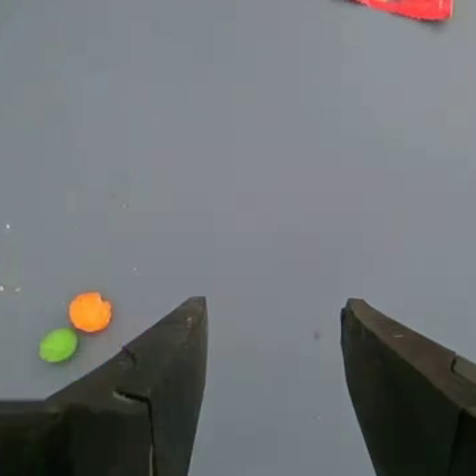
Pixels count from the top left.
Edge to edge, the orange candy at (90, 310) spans 1.6 cm.
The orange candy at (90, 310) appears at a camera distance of 17.4 cm.
